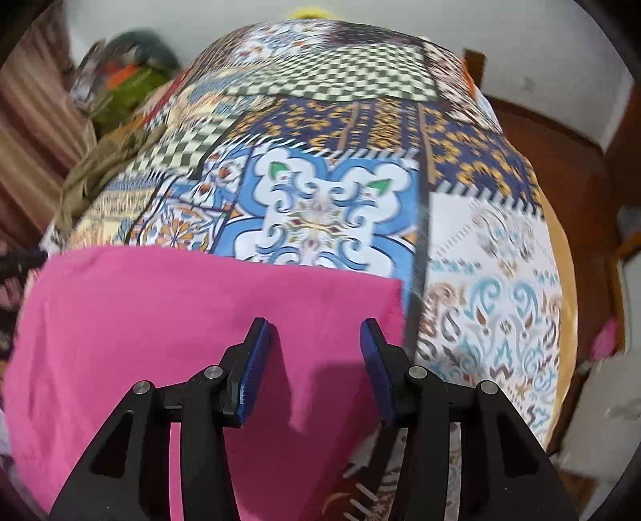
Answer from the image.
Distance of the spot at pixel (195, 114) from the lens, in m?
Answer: 0.25 m
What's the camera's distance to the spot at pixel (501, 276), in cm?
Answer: 11 cm
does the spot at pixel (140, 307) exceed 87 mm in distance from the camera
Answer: yes
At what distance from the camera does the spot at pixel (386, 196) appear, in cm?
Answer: 16 cm
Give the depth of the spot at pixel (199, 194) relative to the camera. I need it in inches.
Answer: 7 in
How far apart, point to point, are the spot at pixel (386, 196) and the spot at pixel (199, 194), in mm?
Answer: 144 mm
